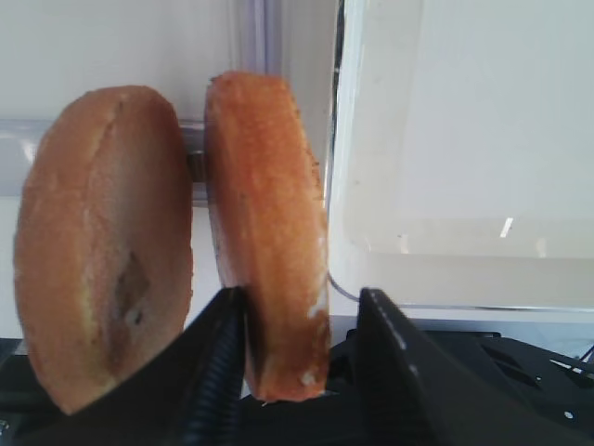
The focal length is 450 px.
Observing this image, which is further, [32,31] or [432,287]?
[432,287]

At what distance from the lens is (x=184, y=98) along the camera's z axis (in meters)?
0.168

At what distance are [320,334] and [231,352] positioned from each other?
0.065 ft

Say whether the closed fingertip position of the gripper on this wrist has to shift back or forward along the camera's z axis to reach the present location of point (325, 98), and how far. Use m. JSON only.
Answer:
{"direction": "forward", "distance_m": 0.043}

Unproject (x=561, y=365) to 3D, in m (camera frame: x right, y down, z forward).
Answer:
(0.283, 0.175, 0.494)

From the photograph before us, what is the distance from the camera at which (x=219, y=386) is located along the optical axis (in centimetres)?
8.9

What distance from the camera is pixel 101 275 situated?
99mm

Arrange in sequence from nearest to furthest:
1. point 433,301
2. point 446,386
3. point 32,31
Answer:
point 446,386 < point 32,31 < point 433,301

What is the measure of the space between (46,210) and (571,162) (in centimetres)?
18.3

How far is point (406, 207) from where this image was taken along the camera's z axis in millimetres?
195

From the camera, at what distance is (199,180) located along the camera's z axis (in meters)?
0.181

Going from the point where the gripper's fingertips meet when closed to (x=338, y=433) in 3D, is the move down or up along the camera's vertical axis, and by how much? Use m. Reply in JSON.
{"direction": "down", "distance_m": 0.152}

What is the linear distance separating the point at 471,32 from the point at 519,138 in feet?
0.156

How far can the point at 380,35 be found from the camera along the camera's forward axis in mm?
155

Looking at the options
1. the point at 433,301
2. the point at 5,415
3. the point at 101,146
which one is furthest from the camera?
the point at 5,415

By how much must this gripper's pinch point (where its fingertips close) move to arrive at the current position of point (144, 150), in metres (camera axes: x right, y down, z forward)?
(-0.042, -0.042, 0.002)

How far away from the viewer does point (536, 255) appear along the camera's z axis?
8.26 inches

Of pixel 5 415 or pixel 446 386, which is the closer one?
pixel 446 386

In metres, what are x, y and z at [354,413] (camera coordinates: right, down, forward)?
(0.047, 0.176, 0.382)

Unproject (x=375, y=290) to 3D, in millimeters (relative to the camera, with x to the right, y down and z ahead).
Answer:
(20, 22, 117)

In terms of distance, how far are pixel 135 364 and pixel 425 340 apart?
0.071 m

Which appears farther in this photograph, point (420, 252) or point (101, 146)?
point (420, 252)

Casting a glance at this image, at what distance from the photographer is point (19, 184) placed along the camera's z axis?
7.47 inches

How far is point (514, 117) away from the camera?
17.2cm

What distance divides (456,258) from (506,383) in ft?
1.004

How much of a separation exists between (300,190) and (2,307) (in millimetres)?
211

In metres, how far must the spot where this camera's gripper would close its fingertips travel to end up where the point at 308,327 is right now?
0.025
